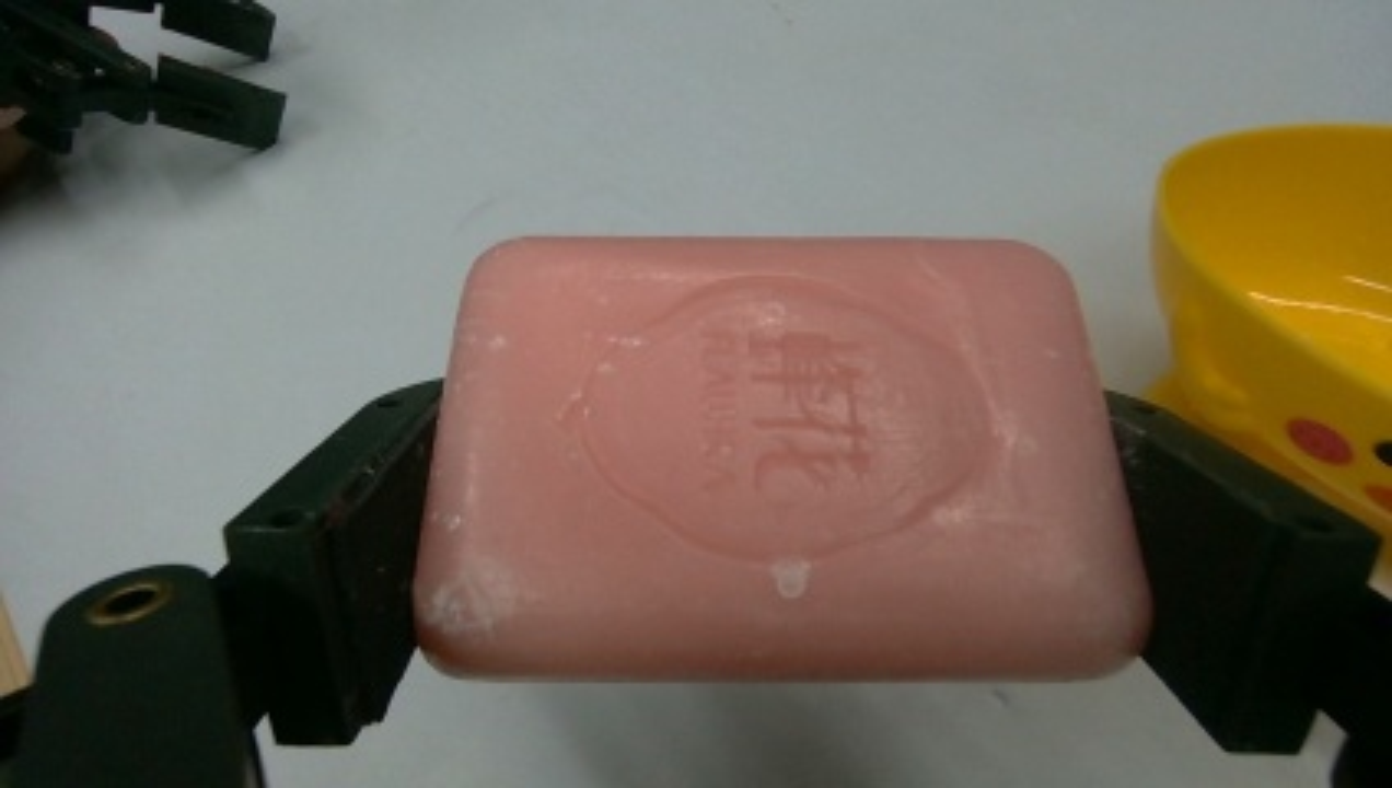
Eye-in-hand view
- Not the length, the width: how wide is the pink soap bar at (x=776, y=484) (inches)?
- 2.0 in
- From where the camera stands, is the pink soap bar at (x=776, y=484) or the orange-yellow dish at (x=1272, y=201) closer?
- The pink soap bar
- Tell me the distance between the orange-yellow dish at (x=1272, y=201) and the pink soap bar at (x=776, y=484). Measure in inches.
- 5.6 in
